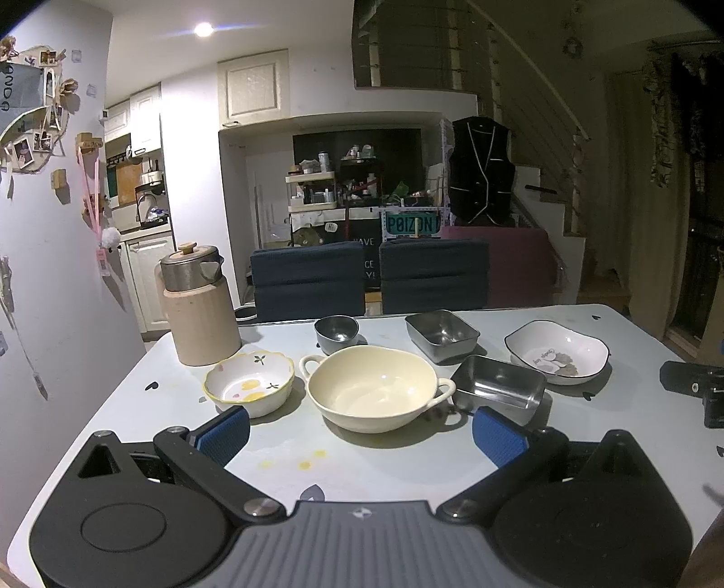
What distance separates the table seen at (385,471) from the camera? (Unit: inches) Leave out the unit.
15.2

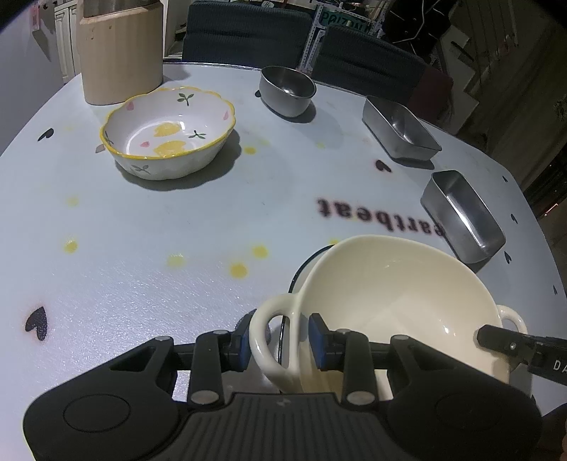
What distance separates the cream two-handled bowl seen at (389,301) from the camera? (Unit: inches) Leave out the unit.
8.6

